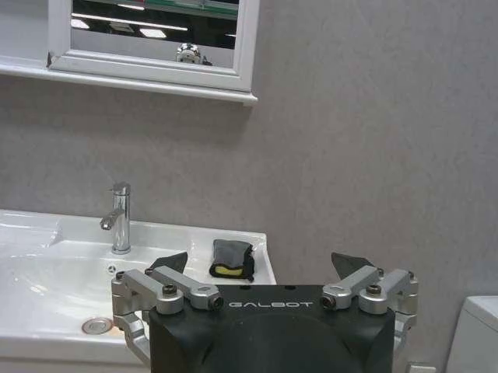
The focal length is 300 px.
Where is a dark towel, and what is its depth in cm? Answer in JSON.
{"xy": [231, 259], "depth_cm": 75.5}
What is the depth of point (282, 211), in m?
0.913
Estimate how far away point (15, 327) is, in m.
0.648
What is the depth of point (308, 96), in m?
0.852
